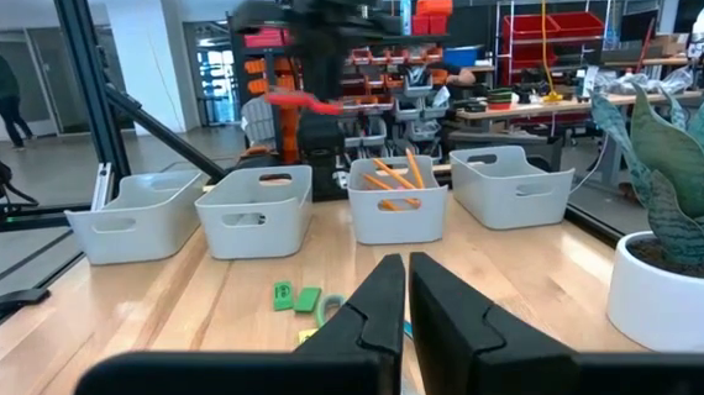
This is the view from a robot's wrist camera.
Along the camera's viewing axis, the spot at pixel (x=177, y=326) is 411 millimetres out.
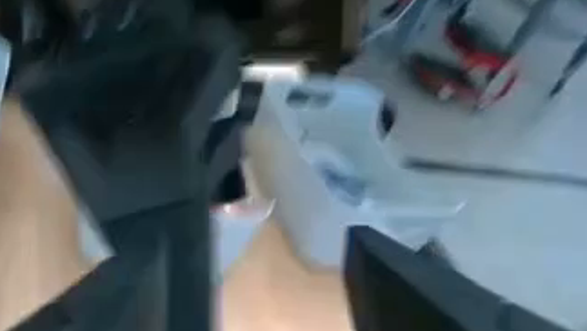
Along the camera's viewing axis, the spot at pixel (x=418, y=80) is 3096 millimetres out.
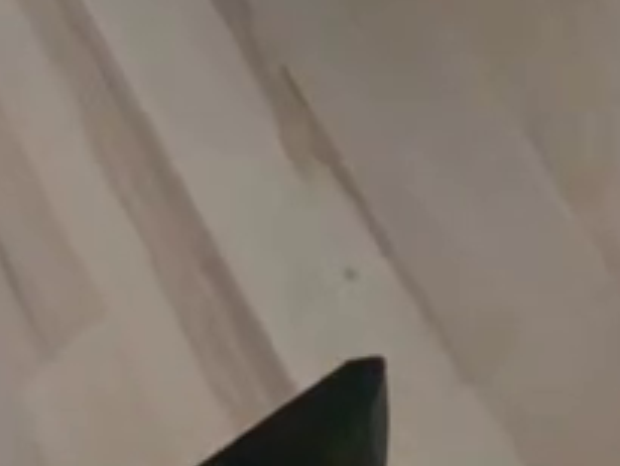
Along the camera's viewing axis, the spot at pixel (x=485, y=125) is 247 millimetres out.
